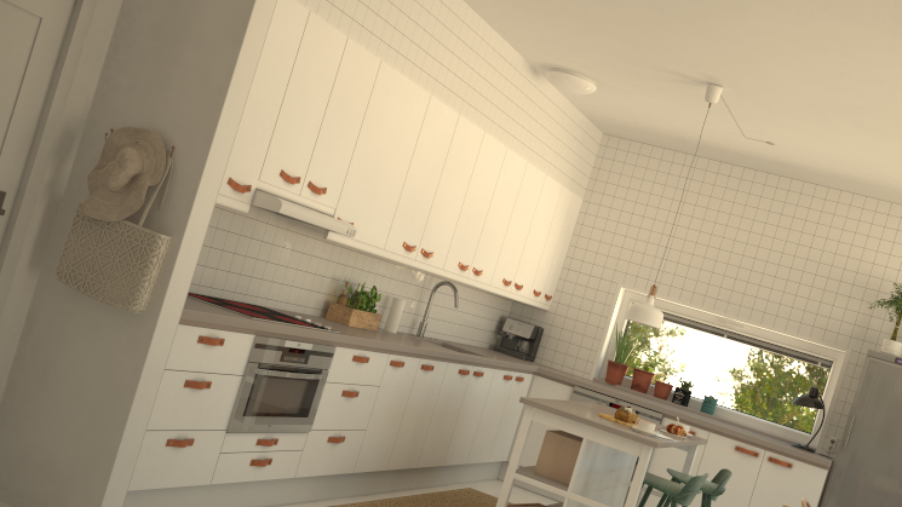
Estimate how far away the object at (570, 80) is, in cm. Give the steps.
Endpoints: (545, 75), (596, 90)
Real span ~ 35.8 cm
Apparent span = sqrt((596 - 545)**2 + (90 - 75)**2) = 53 px
Focal length ~ 1070 px
Depth = focal length * real span / apparent span = 1070 * 35.8 / 53 = 722.8 cm
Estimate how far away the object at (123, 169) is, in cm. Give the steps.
Endpoints: (148, 129), (103, 221)
Real span ~ 38.9 cm
Apparent span = sqrt((148 - 103)**2 + (221 - 129)**2) = 102 px
Depth = focal length * real span / apparent span = 1070 * 38.9 / 102 = 408.1 cm
